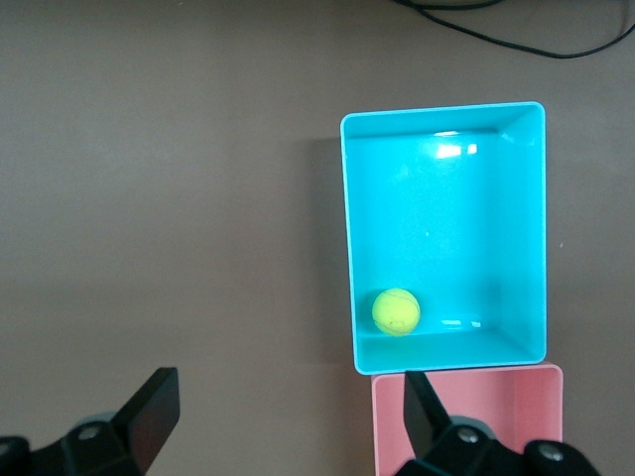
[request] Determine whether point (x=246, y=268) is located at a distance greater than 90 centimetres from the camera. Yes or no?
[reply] no
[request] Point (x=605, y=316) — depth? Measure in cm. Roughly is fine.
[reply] 57 centimetres
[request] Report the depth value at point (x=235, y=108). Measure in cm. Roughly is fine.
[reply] 55 centimetres
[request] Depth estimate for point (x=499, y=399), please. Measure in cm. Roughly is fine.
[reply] 58 centimetres
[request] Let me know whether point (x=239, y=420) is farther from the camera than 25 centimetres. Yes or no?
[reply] yes
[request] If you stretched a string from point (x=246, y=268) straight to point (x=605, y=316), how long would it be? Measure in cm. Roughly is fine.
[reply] 54 centimetres
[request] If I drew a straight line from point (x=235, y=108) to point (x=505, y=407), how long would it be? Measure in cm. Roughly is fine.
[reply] 60 centimetres
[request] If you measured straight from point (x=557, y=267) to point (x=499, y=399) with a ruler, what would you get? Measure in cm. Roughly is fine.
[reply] 22 centimetres
